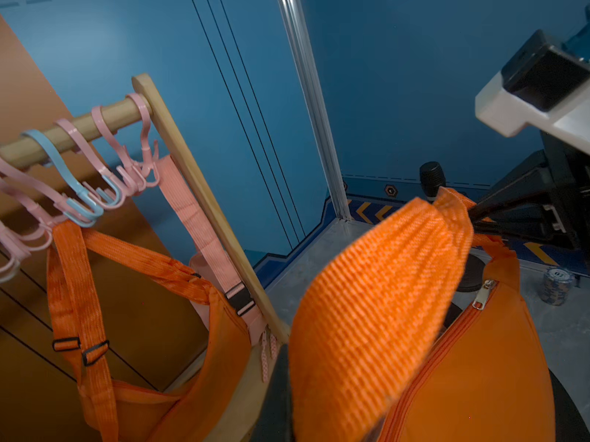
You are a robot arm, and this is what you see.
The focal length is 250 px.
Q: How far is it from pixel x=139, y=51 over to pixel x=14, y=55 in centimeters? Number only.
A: 18.3
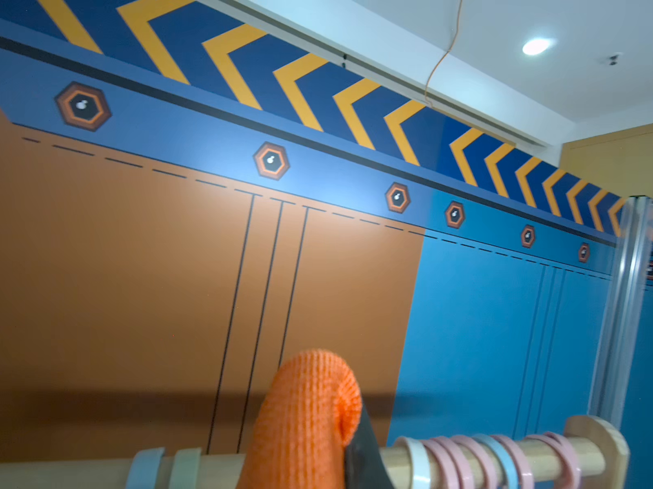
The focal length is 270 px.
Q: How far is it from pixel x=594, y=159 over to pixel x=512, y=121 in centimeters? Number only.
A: 68.2
